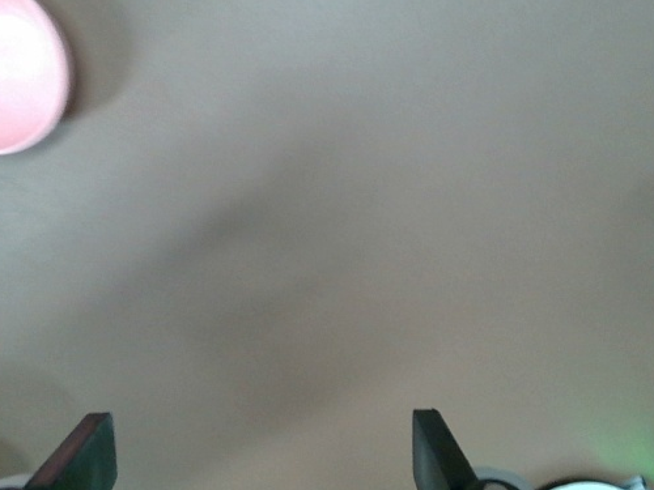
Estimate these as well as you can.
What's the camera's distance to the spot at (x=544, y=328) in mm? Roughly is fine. 517 mm
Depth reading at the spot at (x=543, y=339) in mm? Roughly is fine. 521 mm
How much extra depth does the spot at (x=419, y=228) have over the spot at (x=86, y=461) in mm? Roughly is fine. 342 mm
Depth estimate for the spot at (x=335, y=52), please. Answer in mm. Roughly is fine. 408 mm
